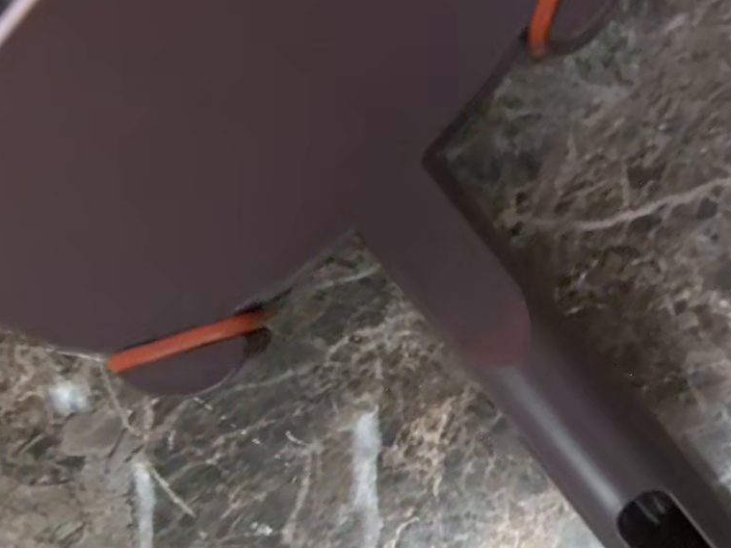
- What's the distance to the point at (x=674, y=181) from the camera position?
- 0.121 m
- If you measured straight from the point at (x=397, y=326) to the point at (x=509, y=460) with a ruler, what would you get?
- 0.037 m
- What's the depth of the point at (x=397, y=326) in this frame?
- 0.139 m
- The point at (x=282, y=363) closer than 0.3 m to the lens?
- yes
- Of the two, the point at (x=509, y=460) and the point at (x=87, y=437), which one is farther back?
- the point at (x=87, y=437)
